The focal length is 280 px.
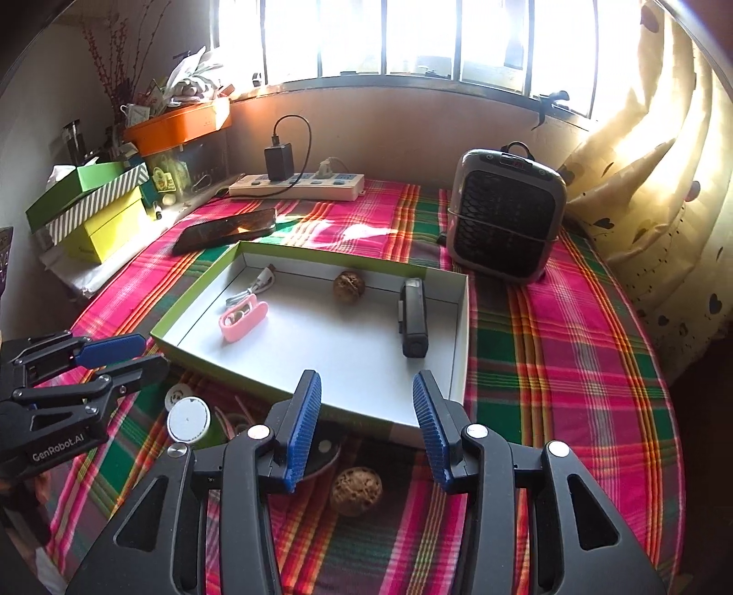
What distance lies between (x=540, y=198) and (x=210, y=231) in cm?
41.4

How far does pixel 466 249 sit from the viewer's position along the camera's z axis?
0.915 ft

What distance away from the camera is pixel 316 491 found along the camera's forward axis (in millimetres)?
144

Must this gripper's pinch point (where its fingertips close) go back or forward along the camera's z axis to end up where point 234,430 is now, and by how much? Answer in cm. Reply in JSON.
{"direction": "forward", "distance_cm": 2.9}

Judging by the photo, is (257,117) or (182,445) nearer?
(182,445)

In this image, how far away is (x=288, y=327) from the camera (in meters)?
0.238

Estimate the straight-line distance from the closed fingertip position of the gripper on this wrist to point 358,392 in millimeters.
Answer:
69

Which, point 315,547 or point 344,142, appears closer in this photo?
point 315,547

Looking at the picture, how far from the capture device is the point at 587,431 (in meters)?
0.156

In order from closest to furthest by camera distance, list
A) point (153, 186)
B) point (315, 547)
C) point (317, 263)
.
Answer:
1. point (315, 547)
2. point (317, 263)
3. point (153, 186)

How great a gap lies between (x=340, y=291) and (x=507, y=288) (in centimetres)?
17.8

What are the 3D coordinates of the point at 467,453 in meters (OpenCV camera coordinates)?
(0.030, 0.044, 0.072)

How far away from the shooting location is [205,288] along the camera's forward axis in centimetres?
24.4

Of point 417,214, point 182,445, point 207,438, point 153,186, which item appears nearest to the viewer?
point 182,445

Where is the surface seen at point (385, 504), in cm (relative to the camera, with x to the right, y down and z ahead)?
(1.2, 11.8, 13.8)

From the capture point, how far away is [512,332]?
0.235 metres

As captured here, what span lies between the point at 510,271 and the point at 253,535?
0.296 m

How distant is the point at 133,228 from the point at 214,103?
311mm

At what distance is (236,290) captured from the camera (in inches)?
10.77

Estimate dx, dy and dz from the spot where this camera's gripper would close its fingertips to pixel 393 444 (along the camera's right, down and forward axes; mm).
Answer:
(18, 52, 38)

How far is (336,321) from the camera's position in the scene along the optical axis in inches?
9.54

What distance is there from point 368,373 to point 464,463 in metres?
0.139

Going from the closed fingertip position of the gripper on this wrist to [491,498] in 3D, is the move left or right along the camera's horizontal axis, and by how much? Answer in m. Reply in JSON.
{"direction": "right", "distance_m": 0.029}

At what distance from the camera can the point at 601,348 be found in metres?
0.213

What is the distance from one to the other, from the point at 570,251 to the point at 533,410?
12.11 inches

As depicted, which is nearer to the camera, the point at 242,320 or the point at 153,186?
the point at 242,320

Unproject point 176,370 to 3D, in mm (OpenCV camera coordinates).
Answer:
(-164, 55, 203)
